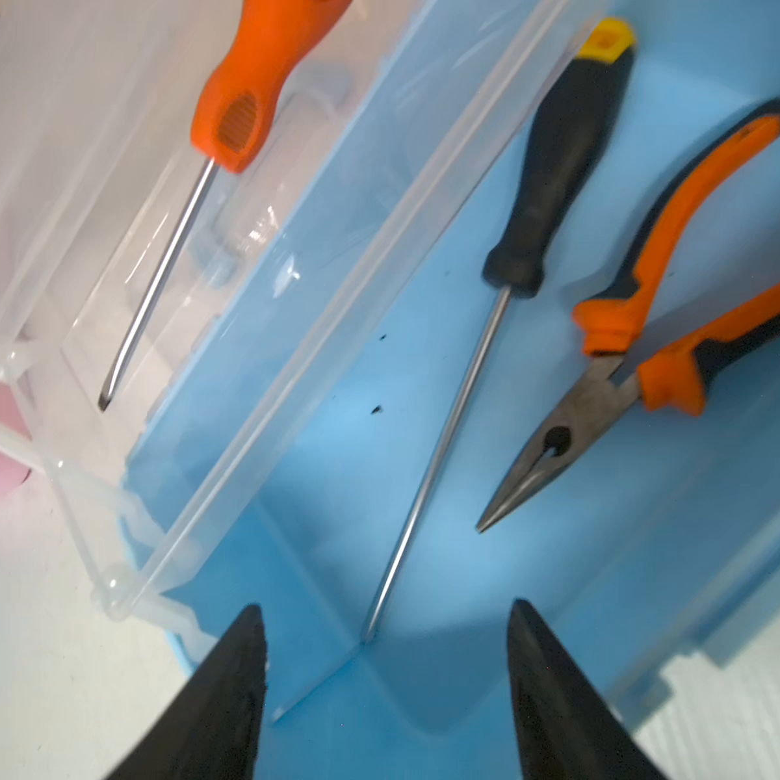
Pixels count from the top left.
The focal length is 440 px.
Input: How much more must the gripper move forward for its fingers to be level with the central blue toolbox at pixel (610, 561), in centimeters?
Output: 4.9 cm
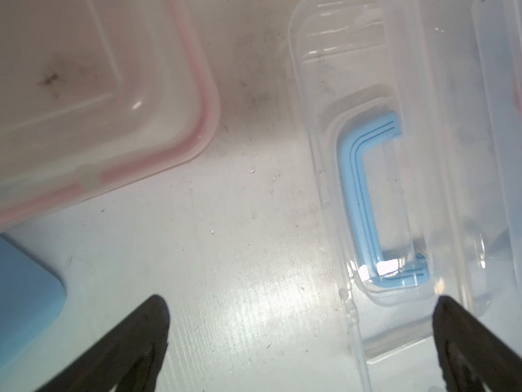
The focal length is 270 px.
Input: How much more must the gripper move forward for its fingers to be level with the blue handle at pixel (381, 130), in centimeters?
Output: 14.6 cm
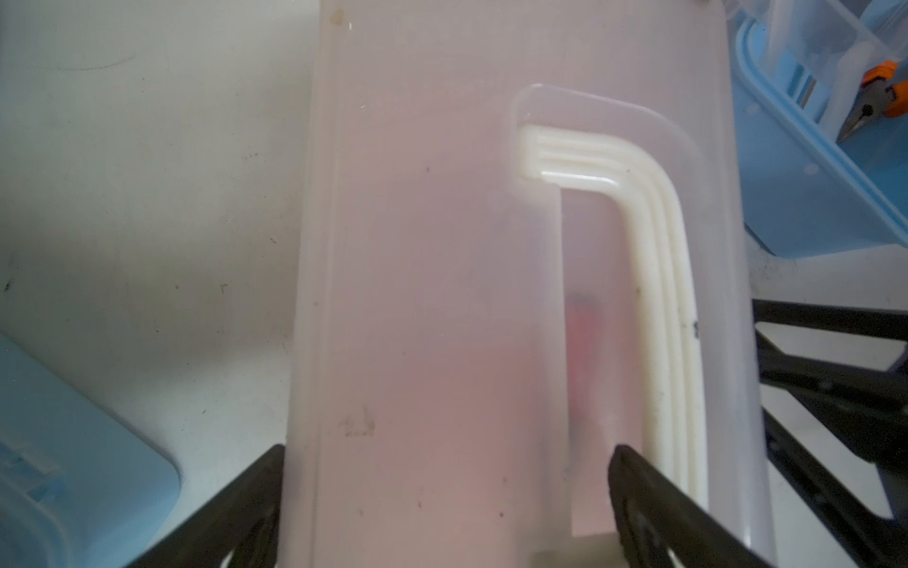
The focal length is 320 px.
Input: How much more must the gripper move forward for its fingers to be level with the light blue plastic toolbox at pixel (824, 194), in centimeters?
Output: 12.7 cm
